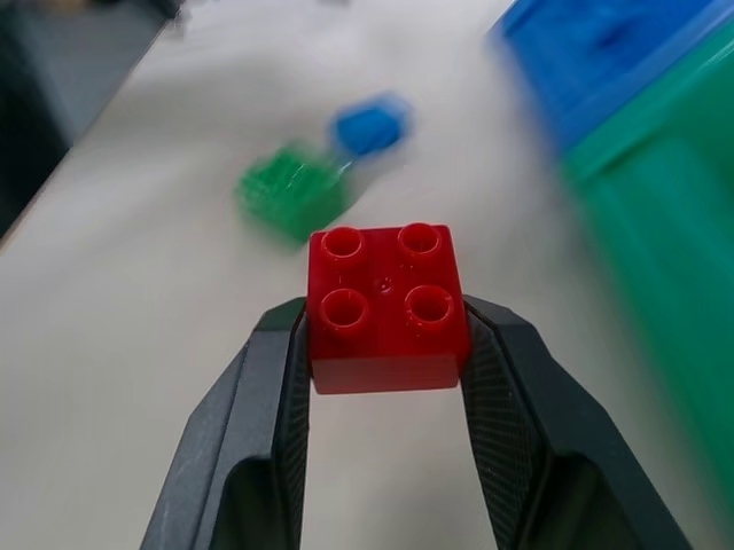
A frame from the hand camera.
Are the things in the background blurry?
Yes, they are out of focus.
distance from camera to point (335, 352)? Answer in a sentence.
Its depth is about 8.5cm.
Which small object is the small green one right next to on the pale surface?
A small blue object.
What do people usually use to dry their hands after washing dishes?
A towel.
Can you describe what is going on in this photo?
A gripper with two dark jaws is holding a red toy block with four round studs above a pale surface. Behind it, out of focus, are a small green object and a small blue object. Larger blue and green objects, possibly containers, are along the right side.
